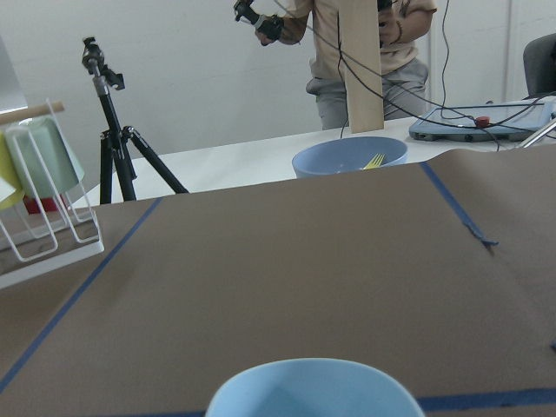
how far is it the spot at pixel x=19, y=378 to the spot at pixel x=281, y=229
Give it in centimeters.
Around 28 centimeters
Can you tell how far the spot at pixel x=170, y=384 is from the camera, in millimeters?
Around 283 millimeters
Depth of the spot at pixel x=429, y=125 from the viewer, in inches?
Around 40 inches
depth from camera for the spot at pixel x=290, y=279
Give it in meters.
Around 0.37 meters
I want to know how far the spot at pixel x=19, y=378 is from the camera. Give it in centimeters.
Around 31 centimeters
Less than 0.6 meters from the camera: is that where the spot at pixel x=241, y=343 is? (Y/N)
Y
